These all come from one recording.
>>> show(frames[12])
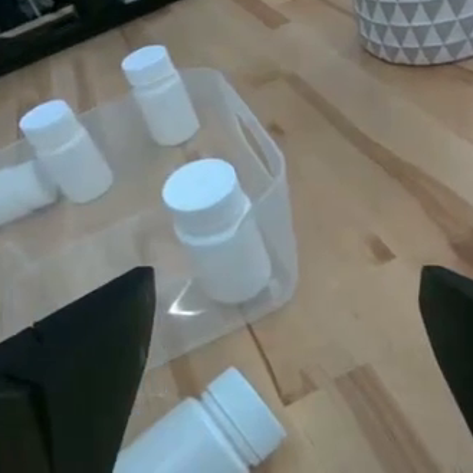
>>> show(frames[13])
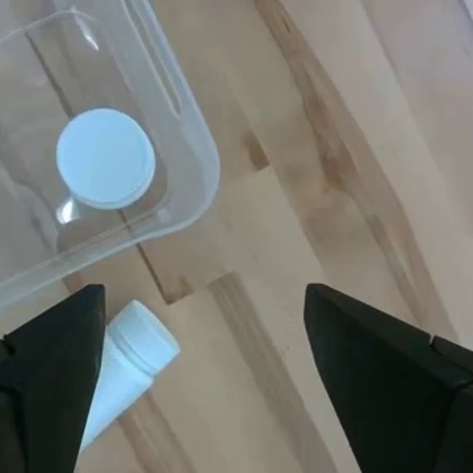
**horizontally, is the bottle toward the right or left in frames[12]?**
Left.

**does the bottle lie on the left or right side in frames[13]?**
Left.

